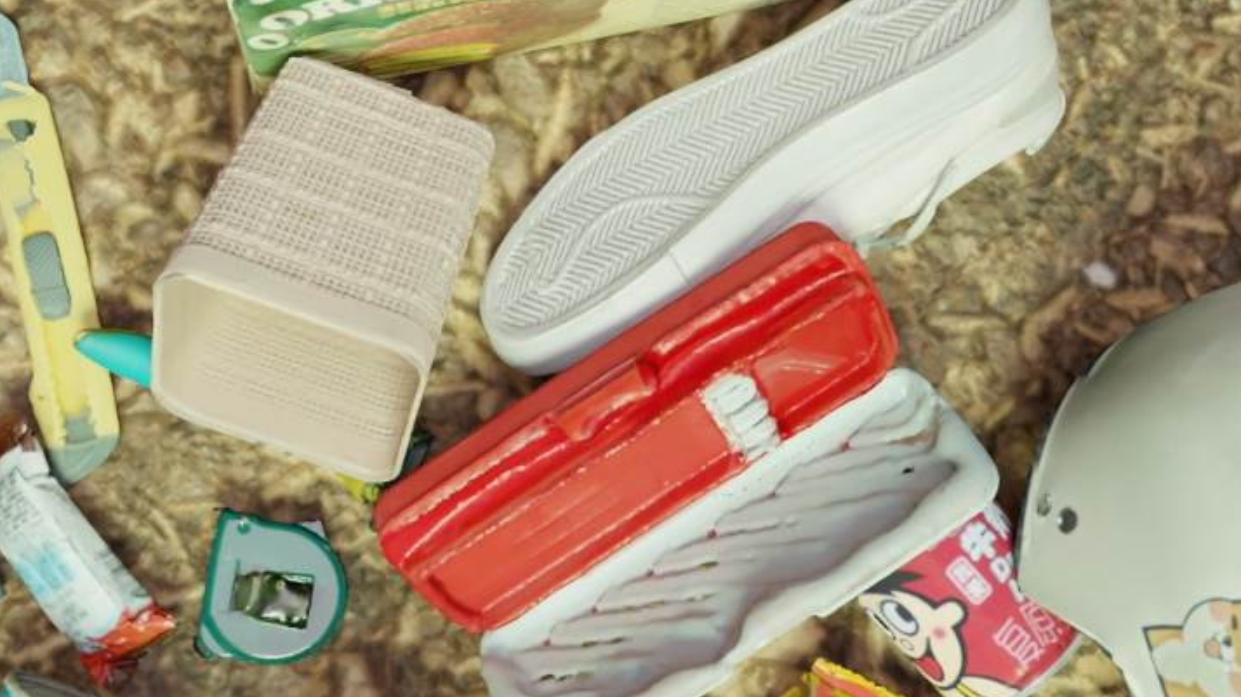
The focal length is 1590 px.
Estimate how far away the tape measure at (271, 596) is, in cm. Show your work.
Edge pixels: (261, 517), (261, 664)
True size parallel to the image plane ≈ 5.5 cm
Apparent size = 664 - 517 = 147 px
Depth = focal length · true size / apparent size = 1590 · 5.5 / 147 = 59.5 cm
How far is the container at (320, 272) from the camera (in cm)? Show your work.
Edge pixels: (374, 79), (253, 443)
True size parallel to the image plane ≈ 13.5 cm
Apparent size = √((374 - 253)² + (443 - 79)²) = 384 px
Depth = focal length · true size / apparent size = 1590 · 13.5 / 384 = 55.9 cm
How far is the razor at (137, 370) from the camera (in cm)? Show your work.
Edge pixels: (75, 342), (427, 461)
True size parallel to the image plane ≈ 13.8 cm
Apparent size = √((427 - 75)² + (461 - 342)²) = 372 px
Depth = focal length · true size / apparent size = 1590 · 13.8 / 372 = 59.0 cm
